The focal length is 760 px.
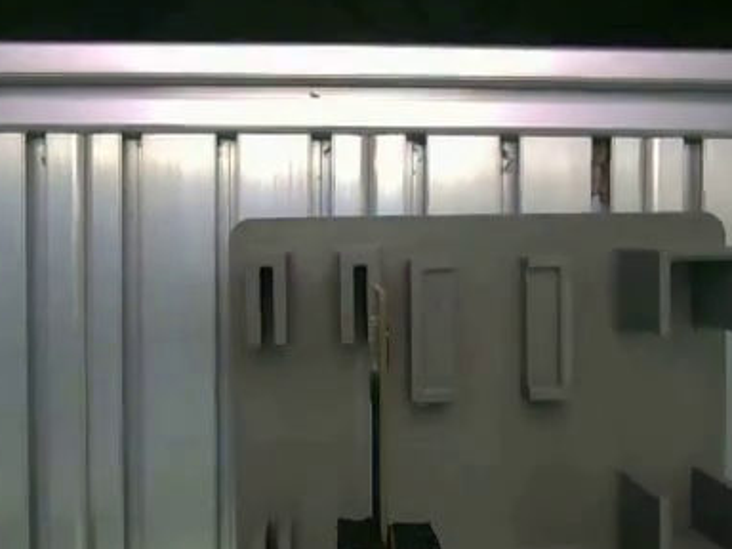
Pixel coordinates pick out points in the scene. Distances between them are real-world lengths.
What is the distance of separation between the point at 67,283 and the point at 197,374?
67 mm

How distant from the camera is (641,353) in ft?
1.06

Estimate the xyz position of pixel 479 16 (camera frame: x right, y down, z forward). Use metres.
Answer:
(0.171, -0.391, 1.143)

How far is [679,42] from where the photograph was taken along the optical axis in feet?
3.84

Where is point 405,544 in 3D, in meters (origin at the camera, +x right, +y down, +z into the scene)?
(0.007, 0.052, 0.148)

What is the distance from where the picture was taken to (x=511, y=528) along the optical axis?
12.63 inches

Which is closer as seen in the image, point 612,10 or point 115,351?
point 115,351

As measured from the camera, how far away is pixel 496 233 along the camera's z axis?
0.32m

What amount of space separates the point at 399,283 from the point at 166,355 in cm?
10.2

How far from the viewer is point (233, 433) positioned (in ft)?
1.03

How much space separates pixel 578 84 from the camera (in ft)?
1.06

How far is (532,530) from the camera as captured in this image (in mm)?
321

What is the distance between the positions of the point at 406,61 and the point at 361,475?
17.4 centimetres

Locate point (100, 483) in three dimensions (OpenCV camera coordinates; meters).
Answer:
(-0.113, 0.088, 0.316)

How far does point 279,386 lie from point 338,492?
0.167 feet

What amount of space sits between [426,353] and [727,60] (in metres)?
0.18

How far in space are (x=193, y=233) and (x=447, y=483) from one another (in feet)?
0.49

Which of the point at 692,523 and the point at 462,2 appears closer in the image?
the point at 692,523

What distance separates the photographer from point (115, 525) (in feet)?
1.04

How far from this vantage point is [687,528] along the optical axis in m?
0.32

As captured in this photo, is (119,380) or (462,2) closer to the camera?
(119,380)
